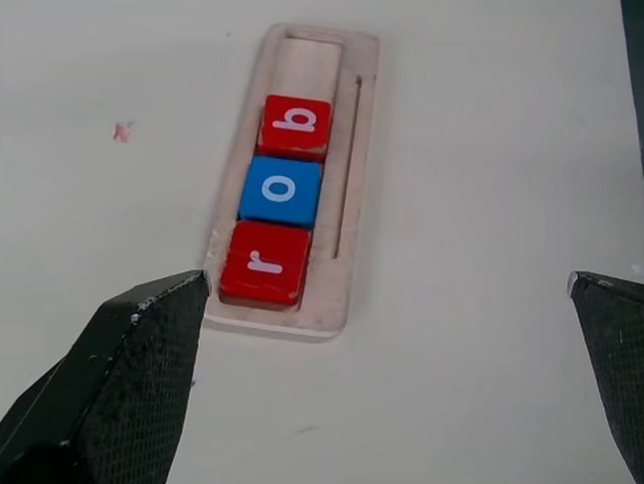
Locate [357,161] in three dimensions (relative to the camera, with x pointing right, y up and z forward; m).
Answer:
(0.016, 0.036, 0.237)

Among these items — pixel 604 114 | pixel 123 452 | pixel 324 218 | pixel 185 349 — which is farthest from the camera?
pixel 604 114

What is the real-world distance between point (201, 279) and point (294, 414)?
10.5 centimetres

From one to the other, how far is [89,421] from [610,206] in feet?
0.803

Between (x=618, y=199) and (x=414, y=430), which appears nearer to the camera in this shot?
(x=414, y=430)

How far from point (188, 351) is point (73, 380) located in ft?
0.092

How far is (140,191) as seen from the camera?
0.225m

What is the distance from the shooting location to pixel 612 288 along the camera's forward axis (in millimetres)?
86

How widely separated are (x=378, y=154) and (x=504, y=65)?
0.314ft

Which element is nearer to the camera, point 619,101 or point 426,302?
point 426,302

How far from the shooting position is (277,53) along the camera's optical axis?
265 millimetres

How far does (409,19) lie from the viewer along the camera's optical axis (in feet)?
0.946

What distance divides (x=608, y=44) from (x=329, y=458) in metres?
0.274

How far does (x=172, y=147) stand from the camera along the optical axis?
0.777 ft

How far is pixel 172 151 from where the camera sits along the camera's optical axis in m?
0.236

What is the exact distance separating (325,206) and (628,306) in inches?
6.01

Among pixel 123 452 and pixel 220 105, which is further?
pixel 220 105

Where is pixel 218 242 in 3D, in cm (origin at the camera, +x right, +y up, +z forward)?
(-4.2, 0.0, 21.4)

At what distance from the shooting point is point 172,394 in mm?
83

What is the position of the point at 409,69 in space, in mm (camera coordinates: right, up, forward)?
(45, 90, 270)

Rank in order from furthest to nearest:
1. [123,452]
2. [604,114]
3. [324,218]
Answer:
[604,114]
[324,218]
[123,452]

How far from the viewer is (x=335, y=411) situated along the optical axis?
0.188 metres

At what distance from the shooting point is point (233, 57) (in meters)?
0.264
